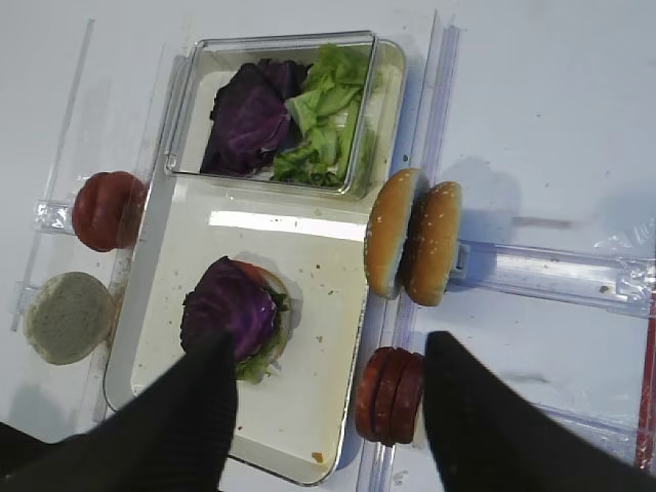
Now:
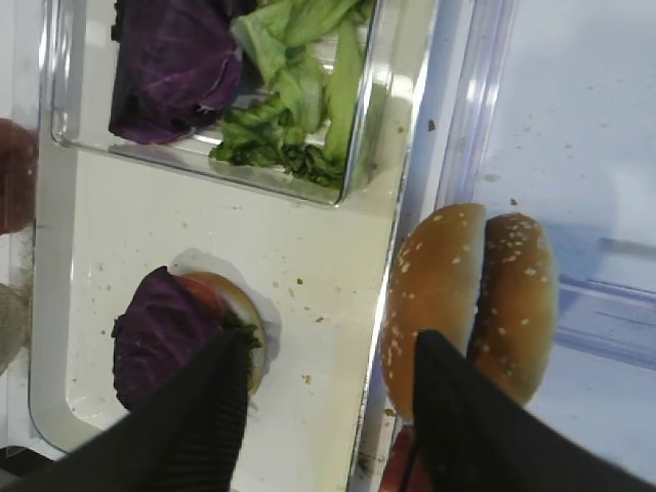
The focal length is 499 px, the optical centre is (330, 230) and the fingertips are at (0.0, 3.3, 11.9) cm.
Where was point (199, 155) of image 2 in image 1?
[257, 181]
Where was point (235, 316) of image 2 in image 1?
[271, 288]
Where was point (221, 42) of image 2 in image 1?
[278, 111]
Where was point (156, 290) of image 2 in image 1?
[219, 268]
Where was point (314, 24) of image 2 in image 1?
[334, 102]
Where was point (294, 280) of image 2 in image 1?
[314, 266]
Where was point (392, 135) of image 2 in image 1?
[380, 165]
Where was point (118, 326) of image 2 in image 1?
[188, 297]
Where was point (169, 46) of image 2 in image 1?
[246, 117]
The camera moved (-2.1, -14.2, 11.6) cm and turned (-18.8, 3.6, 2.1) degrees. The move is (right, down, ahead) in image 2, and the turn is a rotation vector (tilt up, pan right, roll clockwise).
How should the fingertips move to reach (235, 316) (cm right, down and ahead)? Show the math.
Same point in image 1: (271, 288)
Lens distortion: small
With the camera's turn undone = (271, 288) rotated by (18.8, -3.6, -2.1) degrees = (237, 125)
Disparity in y = 125 - 316 = -191 px
Pixels from centre = 125 - 230 = -105 px
Depth = (focal length * move down - pixels from centre * move ahead) / disparity = (499 * (-14.2) - (-105) * 11.6) / (-191) = (-7085.8 - (-1218)) / (-191) = -5867.8 / (-191) = 30.7 cm
Right of the camera = (x - centre x) * depth / focal length = (235 - 330) * 30.7 / 499 = -5.8 cm
Down from the camera = (y - centre y) * depth / focal length = (316 - 230) * 30.7 / 499 = 5.3 cm
Offset = (right, down, depth) - fingertips = (-5.8, 5.3, 30.7) - (0.0, 3.3, 11.9) = (-5.8, 2.0, 18.8) cm
Between the fingers? no
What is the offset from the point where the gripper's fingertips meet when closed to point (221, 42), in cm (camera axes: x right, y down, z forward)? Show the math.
Same point in image 1: (278, 111)
Lens distortion: small
With the camera's turn undone = (278, 111) rotated by (18.8, -3.6, -2.1) degrees = (227, -84)
Disparity in y = -84 - 42 = -126 px
Pixels from centre = -84 - 230 = -314 px
Depth = (focal length * move down - pixels from centre * move ahead) / disparity = (499 * (-14.2) - (-314) * 11.6) / (-126) = (-7085.8 - (-3642.4)) / (-126) = -3443.4 / (-126) = 27.3 cm
Right of the camera = (x - centre x) * depth / focal length = (221 - 330) * 27.3 / 499 = -6.0 cm
Down from the camera = (y - centre y) * depth / focal length = (42 - 230) * 27.3 / 499 = -10.3 cm
Offset = (right, down, depth) - fingertips = (-6.0, -10.3, 27.3) - (0.0, 3.3, 11.9) = (-6.0, -13.6, 15.4) cm
Between the fingers? no
